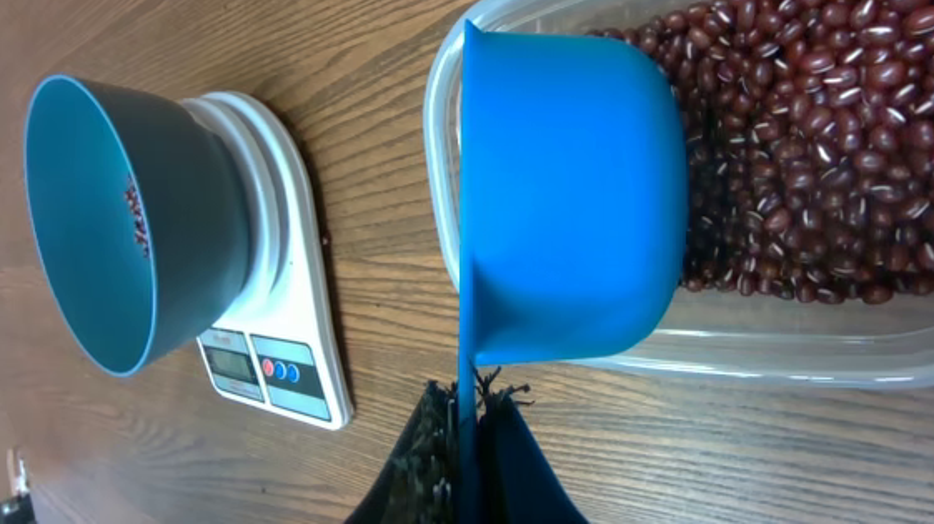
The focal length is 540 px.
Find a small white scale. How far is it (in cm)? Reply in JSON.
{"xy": [270, 348], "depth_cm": 35.8}
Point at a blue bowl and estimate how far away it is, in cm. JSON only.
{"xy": [129, 318], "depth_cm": 35.0}
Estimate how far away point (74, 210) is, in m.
0.355
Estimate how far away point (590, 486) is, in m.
0.255
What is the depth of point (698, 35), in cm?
16.1
